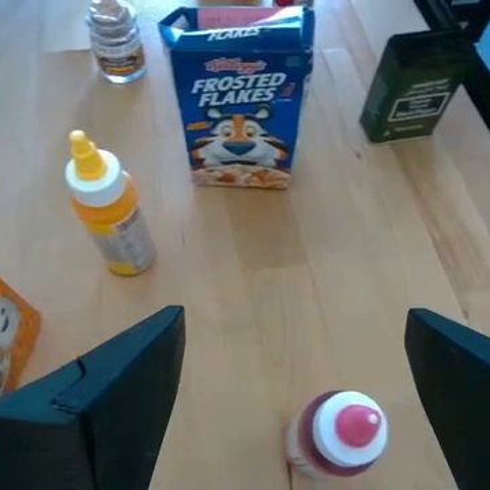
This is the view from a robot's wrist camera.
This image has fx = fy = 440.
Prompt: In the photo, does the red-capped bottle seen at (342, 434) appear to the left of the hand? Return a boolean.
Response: False

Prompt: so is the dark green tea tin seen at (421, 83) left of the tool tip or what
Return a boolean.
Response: False

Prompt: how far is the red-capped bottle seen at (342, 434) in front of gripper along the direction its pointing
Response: Something like 3.5 cm.

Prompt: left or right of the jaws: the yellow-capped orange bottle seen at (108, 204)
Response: Looks like left.

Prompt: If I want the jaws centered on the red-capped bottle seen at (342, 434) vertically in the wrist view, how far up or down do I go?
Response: Estimate: 6.7 cm down.

